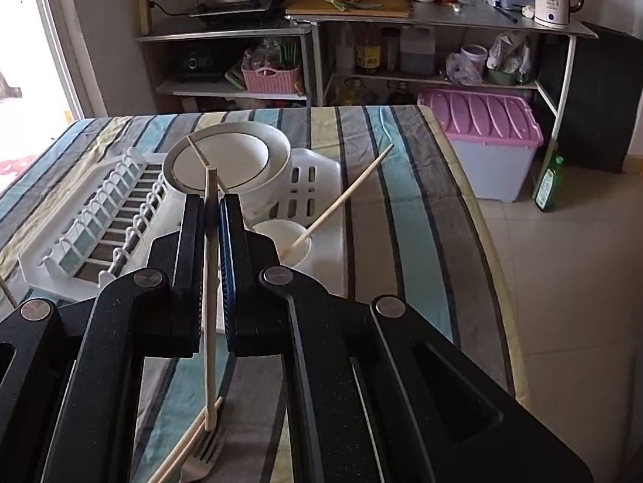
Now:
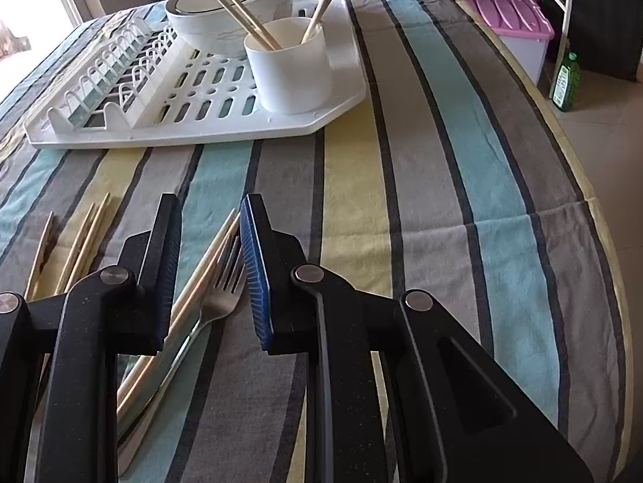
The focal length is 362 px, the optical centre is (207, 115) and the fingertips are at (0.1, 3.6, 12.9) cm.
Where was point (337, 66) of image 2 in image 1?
[320, 257]
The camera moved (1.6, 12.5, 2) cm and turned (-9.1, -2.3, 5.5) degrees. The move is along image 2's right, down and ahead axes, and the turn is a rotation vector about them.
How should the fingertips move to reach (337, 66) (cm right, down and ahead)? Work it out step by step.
Same point in image 1: (320, 257)
Lens distortion: too large to triangulate
Depth by eye: about 32.7 cm
Right of the camera: about 12.4 cm
Down from the camera: about -4.6 cm
From the fingertips = (right, down, depth) - fingertips = (12.4, -4.6, 32.7) - (0.1, 3.6, 12.9) = (12.3, -8.2, 19.8) cm
If I closed now, would that point be between the fingertips? no
